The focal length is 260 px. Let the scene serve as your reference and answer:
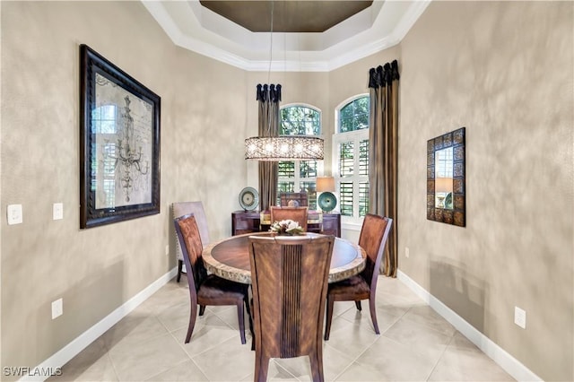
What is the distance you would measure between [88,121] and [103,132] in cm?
19

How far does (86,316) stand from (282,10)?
14.0 ft

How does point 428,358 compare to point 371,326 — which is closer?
point 428,358

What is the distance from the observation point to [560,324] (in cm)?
151

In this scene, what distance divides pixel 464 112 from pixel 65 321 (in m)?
3.61

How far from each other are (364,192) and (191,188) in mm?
2745

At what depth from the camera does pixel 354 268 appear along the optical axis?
1866 millimetres

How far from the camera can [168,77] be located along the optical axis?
11.4 feet

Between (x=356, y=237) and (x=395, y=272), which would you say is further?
(x=356, y=237)

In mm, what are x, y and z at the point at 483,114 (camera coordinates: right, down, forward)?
(1562, -608, 2102)

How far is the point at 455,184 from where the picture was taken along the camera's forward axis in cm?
247

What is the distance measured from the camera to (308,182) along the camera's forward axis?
481cm

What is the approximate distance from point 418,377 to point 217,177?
3559 millimetres

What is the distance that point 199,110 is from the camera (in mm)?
4027

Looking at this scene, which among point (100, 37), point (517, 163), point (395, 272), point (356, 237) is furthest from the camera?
point (356, 237)

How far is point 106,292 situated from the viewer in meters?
2.37

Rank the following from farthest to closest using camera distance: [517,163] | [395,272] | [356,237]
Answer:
[356,237]
[395,272]
[517,163]

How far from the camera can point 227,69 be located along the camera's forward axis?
438 cm

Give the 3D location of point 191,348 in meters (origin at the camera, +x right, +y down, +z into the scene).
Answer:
(-0.76, 1.24, 2.09)

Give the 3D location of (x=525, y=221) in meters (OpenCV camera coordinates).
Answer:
(1.56, 0.20, 1.73)

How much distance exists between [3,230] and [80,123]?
0.93 m

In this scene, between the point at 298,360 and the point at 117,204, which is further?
the point at 117,204

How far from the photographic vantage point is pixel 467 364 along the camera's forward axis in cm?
193
